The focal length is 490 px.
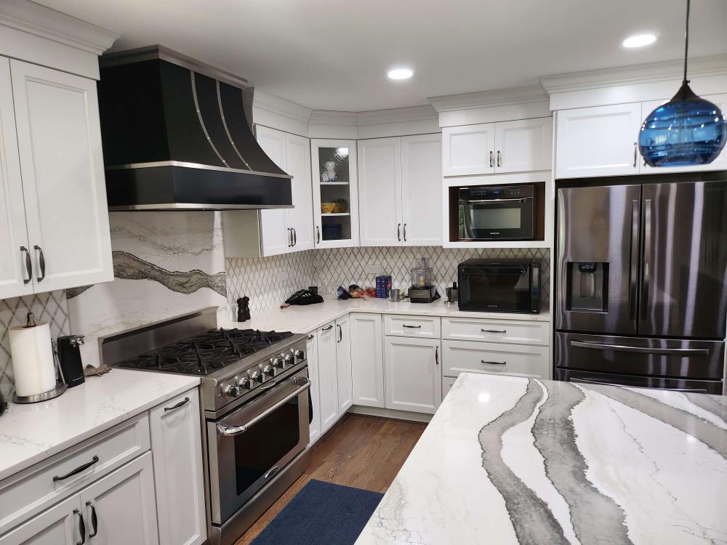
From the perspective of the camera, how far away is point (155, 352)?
8.82ft

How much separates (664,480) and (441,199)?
272cm

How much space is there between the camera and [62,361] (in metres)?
2.12

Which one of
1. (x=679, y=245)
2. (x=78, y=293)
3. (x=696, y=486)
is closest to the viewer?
(x=696, y=486)

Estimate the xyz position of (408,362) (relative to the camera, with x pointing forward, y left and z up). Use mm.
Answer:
(3740, -346, -683)

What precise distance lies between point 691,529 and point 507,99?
292 cm

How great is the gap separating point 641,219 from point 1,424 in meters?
3.30

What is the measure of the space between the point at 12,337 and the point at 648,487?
2244mm

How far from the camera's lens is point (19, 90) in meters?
1.82

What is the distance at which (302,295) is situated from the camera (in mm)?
4102

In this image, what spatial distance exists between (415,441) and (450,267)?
145 cm

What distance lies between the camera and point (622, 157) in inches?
119

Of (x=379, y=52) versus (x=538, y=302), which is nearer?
(x=379, y=52)

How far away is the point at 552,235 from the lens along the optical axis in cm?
318

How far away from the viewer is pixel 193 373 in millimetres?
2311

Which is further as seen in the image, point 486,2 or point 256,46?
point 256,46

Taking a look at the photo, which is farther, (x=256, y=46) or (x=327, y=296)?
(x=327, y=296)

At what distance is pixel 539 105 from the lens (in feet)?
11.0

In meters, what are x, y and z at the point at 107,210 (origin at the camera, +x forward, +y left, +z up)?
(2.20, 1.14, 0.28)

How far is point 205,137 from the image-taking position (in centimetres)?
243

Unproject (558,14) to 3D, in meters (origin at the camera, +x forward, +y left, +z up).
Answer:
(2.11, -0.84, 1.11)

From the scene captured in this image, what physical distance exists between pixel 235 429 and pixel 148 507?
0.47 metres

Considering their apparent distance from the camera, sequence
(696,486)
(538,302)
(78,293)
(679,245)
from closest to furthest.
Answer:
1. (696,486)
2. (78,293)
3. (679,245)
4. (538,302)
